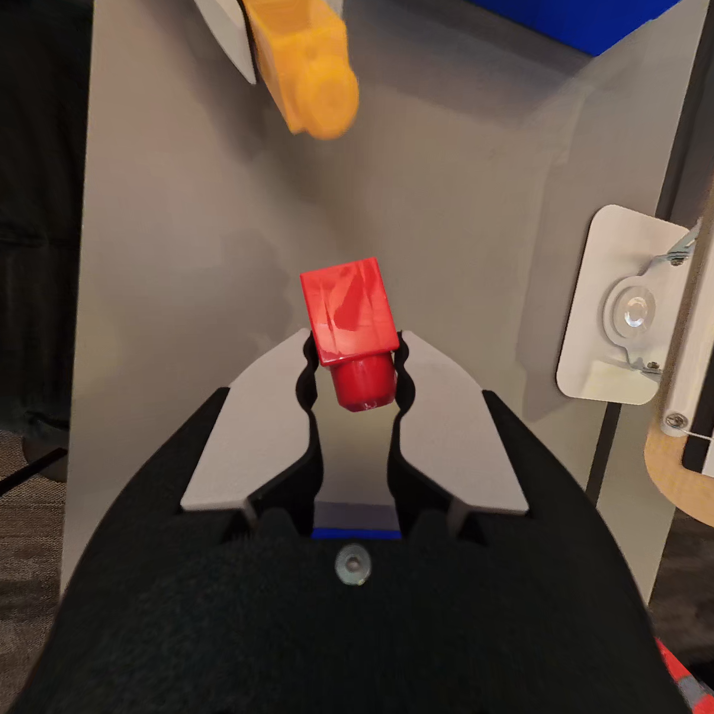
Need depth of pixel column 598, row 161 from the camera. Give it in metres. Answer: roughly 0.336 metres
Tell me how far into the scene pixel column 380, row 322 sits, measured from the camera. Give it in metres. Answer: roughly 0.115 metres
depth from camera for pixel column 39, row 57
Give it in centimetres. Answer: roughly 30.3 centimetres
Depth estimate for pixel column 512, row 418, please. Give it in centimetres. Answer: roughly 8.3 centimetres
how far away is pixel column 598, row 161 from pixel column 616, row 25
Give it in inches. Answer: roughly 4.3 inches
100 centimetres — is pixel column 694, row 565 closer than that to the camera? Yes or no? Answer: no
